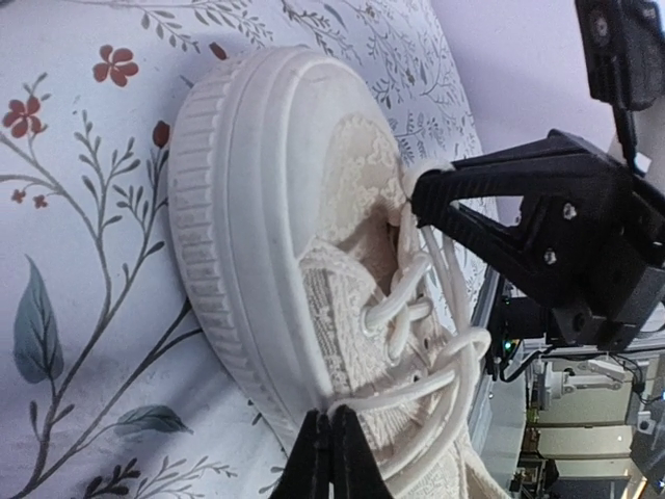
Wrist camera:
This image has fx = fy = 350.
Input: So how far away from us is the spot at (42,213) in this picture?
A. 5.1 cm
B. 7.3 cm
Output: B
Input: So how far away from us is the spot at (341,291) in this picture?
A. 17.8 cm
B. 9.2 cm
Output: B
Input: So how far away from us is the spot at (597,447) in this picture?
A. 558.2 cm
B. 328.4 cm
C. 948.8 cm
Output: B
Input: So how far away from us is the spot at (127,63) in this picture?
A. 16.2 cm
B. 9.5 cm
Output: B
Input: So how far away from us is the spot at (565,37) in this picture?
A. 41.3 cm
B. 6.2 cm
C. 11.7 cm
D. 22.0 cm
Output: A
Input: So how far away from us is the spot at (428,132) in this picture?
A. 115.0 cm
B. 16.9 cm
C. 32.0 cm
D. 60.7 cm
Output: C
